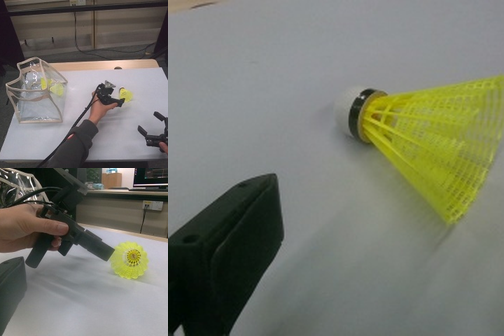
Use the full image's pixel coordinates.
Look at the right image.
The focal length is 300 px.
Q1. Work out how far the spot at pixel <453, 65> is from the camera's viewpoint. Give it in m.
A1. about 0.213 metres

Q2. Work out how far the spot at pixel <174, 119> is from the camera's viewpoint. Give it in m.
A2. about 0.171 metres

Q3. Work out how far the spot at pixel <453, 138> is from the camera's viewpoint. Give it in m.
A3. about 0.101 metres

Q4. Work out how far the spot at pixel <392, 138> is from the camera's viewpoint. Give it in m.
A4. about 0.131 metres

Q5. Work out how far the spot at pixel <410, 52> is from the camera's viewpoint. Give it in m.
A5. about 0.219 metres

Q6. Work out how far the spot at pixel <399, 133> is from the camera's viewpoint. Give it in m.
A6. about 0.124 metres

